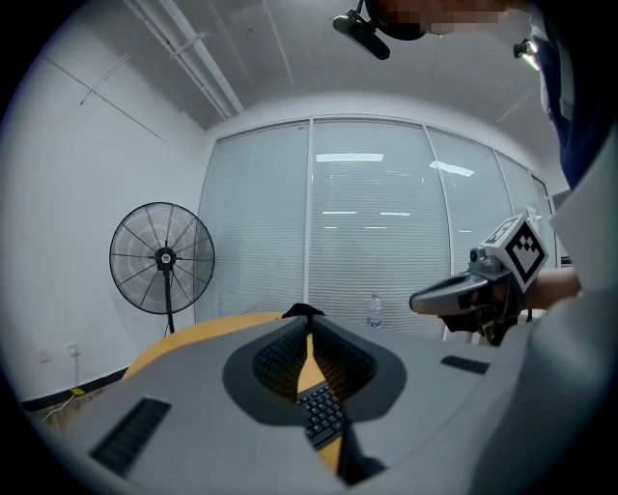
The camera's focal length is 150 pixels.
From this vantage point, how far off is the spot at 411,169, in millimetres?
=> 897 millimetres
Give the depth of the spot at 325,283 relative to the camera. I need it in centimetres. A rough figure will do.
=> 95 centimetres
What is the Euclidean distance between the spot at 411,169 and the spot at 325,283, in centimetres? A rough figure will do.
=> 107 centimetres
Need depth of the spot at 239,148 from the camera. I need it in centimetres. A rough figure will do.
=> 112 centimetres
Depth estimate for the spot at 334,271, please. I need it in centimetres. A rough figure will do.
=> 95 centimetres
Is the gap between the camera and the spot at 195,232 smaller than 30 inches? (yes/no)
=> no
